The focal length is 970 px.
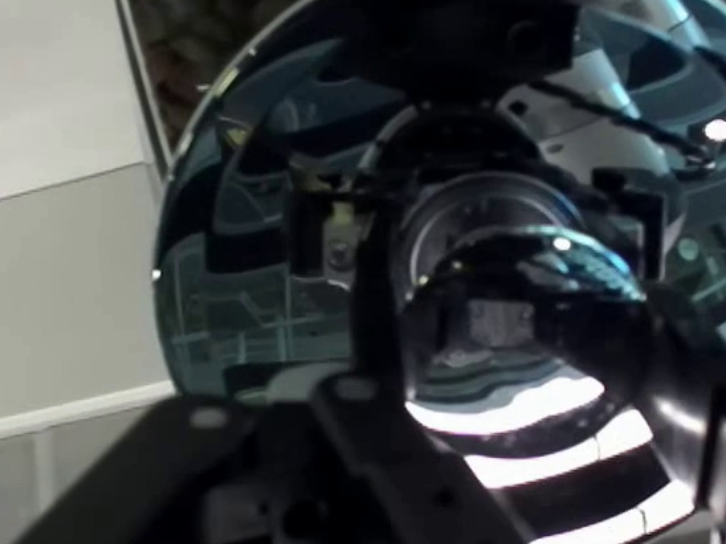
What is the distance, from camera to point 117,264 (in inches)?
16.40

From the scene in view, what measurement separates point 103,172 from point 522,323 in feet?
1.01

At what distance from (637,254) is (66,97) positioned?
0.853ft

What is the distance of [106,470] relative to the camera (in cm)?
10.7

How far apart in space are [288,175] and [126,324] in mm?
257

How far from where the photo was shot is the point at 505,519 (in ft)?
0.31

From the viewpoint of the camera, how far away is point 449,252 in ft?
0.54

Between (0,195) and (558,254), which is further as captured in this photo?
(0,195)

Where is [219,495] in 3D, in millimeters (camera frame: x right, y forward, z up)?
(-17, 112, -26)

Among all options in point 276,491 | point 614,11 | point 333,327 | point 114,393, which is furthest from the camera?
point 114,393

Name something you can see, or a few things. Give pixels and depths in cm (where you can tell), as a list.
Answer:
- ball knob [500, 426]
- silver lid [288, 122]: 16.6 cm

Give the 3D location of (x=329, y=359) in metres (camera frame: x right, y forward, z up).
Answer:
(-0.006, 0.181, -0.016)

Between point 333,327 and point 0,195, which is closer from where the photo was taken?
point 333,327

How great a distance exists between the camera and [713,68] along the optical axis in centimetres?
16.2

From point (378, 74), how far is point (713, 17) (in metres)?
0.06

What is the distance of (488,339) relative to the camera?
0.521 ft

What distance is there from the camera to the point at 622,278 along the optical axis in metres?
0.16

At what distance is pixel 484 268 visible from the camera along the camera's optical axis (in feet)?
0.52
